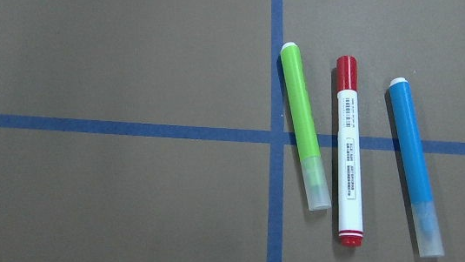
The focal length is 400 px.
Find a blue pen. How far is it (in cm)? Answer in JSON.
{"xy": [427, 229], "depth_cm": 26.6}
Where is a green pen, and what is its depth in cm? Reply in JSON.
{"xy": [299, 103], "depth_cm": 29.8}
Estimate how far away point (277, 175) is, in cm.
28.6
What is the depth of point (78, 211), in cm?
26.7
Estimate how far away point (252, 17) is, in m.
0.341
